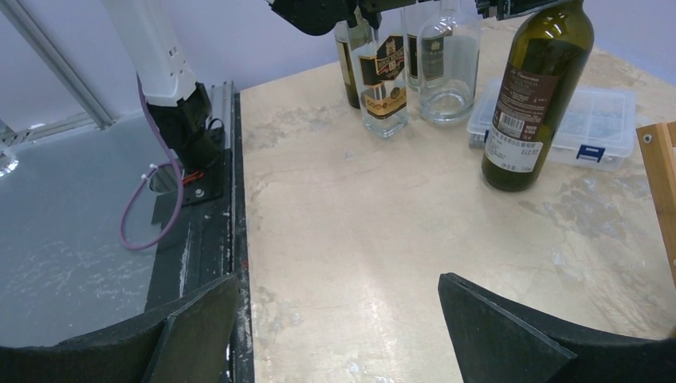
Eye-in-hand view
Prompt: Find the real distance, not the image one, between the surface at x=384, y=294 and the surface at x=388, y=184.
Response: 17.4 cm

Prompt: Please estimate how far the surface at x=575, y=60 lies from the surface at x=232, y=148.
Response: 54.0 cm

Prompt: does the surface at x=510, y=278 sit closer to the lens than the surface at x=232, y=148 does
Response: Yes

Prompt: Let me know the depth of the surface at x=388, y=184.
Response: 51.4 cm

Prompt: Compared with the surface at x=575, y=60, is the surface at x=56, y=290 closer to the camera?
Response: No

Prompt: Judging from the image, how far is the surface at x=56, y=290 from the surface at x=510, y=278?
Response: 60.6 cm

Prompt: Is the surface at x=384, y=294 farther from the camera than the surface at x=43, y=131, or is it the other way around?
Response: The surface at x=43, y=131

